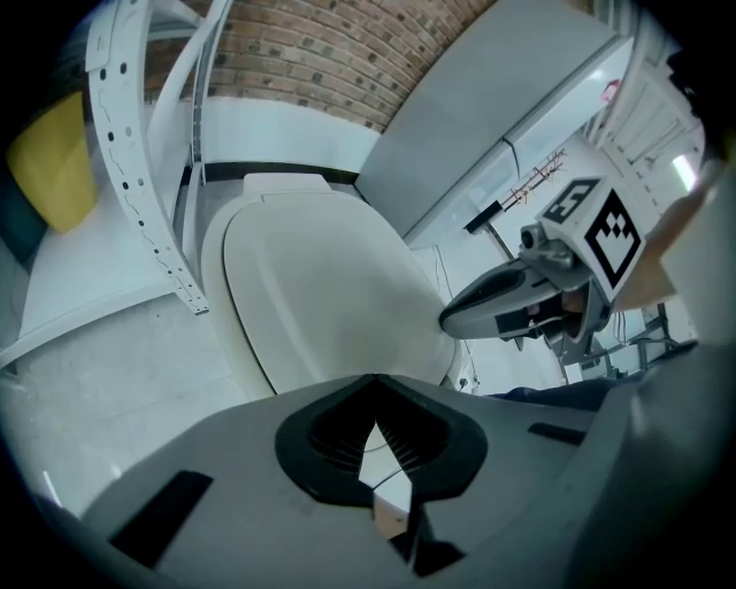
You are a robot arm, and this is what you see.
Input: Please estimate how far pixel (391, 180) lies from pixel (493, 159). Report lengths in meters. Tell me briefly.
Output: The estimated distance from pixel (493, 159) to pixel (391, 180) is 0.500 meters.
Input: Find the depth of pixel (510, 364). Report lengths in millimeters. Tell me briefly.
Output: In this image, the depth of pixel (510, 364) is roughly 1114 millimeters.
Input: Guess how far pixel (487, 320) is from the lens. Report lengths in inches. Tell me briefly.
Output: The range from the camera to pixel (487, 320) is 5.0 inches.
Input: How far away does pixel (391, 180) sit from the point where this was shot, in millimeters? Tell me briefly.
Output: The camera is separated from pixel (391, 180) by 815 millimeters.
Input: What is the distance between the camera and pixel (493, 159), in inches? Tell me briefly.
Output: The z-distance from the camera to pixel (493, 159) is 18.5 inches.
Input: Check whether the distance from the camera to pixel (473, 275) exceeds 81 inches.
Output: No
